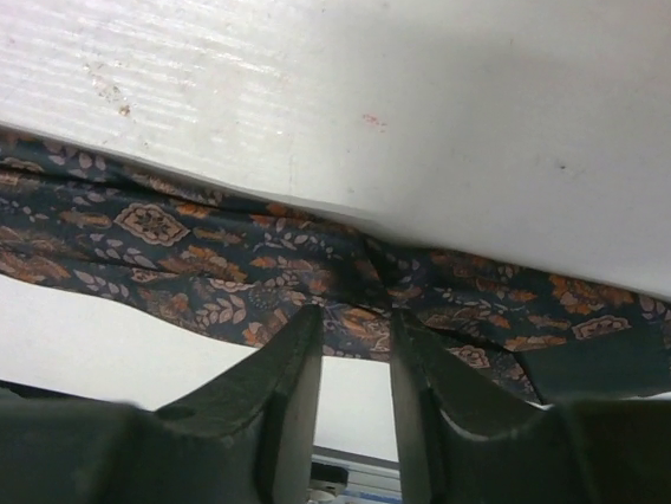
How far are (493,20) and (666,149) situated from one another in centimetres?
5.0

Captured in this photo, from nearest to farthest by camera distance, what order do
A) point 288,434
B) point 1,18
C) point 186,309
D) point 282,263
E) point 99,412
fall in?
point 99,412
point 288,434
point 1,18
point 282,263
point 186,309

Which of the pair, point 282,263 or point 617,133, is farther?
point 282,263

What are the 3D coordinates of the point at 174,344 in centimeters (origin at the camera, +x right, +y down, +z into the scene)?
(-6.7, 3.9, 21.8)

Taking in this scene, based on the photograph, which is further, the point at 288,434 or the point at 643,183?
the point at 643,183

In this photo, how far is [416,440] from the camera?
82 mm

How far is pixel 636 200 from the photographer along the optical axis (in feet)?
0.395

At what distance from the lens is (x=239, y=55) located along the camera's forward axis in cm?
10.7

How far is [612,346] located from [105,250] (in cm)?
16.0

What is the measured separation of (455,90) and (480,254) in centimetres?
5.4

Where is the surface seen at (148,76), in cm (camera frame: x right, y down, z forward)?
(-4.1, -3.9, 11.4)

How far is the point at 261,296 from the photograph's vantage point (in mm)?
163

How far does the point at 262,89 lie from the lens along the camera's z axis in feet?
0.369

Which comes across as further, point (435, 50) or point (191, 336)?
point (191, 336)

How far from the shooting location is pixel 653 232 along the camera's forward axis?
0.127 metres

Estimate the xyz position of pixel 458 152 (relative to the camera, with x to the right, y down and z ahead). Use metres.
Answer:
(0.029, -0.023, 0.117)

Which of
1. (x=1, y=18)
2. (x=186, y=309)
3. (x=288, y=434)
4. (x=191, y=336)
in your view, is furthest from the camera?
(x=191, y=336)

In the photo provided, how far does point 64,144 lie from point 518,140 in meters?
0.112

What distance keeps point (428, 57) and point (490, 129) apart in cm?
2.2

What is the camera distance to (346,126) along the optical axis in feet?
0.382

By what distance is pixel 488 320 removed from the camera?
15.9cm

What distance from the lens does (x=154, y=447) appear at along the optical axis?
4.1 centimetres

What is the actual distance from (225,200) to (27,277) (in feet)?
0.267
